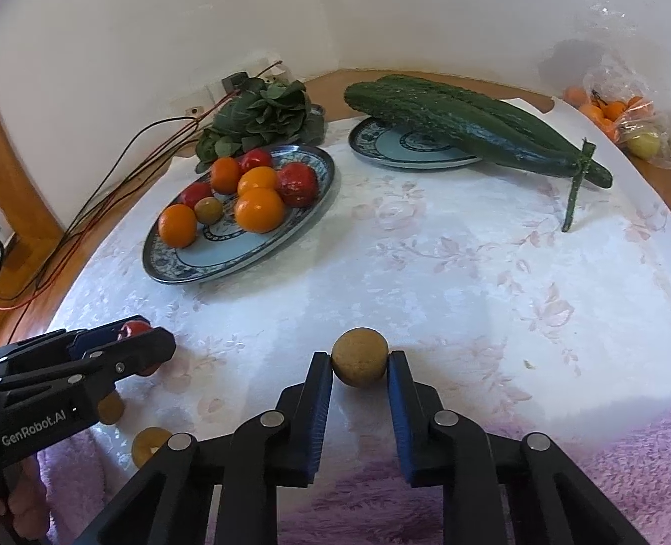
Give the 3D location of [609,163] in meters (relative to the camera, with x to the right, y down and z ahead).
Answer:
(0.221, -0.093, 0.163)

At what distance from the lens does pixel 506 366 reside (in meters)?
0.113

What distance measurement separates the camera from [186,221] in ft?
0.715

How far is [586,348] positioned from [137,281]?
32.0 centimetres

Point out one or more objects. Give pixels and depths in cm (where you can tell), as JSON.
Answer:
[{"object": "purple towel", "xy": [609, 470]}, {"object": "small plate", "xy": [410, 146], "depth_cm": 25.3}, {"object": "round tan fruit", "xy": [359, 356], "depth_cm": 11.2}]

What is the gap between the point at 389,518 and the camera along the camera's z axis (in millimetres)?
84

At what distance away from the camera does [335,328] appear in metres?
0.151

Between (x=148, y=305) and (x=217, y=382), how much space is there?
4.24 inches

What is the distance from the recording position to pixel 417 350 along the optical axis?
13.1 cm

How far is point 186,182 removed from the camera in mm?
353

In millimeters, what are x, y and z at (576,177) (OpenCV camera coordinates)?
(137, -57, 130)

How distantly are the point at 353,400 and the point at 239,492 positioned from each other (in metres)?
0.078

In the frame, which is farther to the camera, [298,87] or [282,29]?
[282,29]

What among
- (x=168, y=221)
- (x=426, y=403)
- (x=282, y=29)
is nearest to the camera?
(x=426, y=403)

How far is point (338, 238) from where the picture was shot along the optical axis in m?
0.195

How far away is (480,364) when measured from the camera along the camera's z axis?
0.117 m

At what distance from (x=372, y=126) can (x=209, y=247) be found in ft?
0.660

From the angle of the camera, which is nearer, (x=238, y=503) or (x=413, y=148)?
(x=238, y=503)
